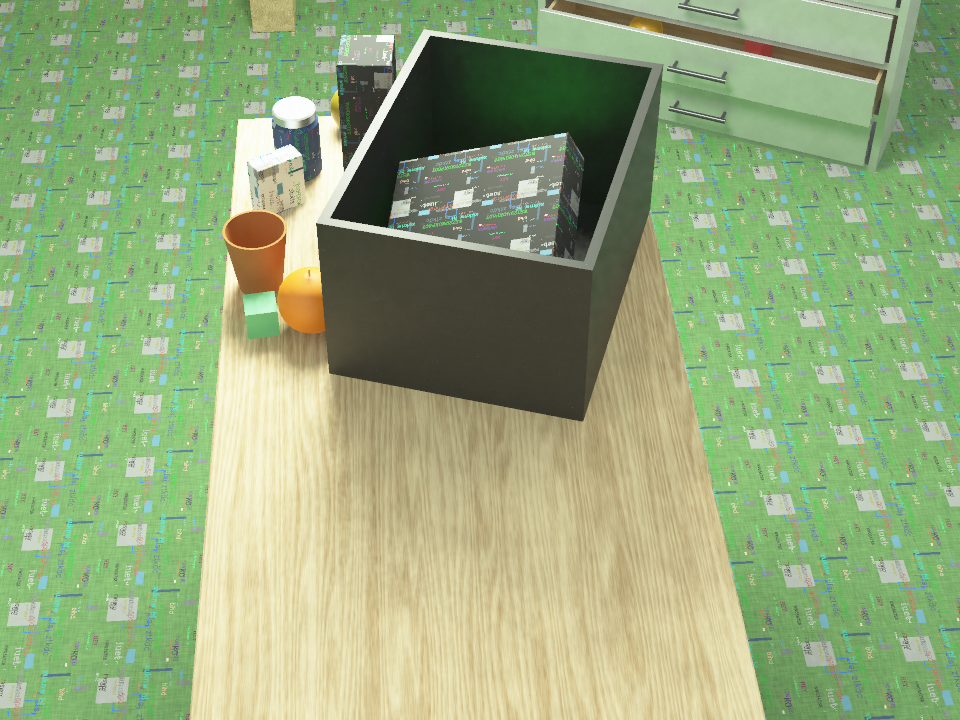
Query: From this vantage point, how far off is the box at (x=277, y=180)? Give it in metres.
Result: 2.05 meters
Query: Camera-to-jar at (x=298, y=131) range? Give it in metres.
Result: 2.07 meters
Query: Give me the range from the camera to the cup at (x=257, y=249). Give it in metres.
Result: 1.90 meters
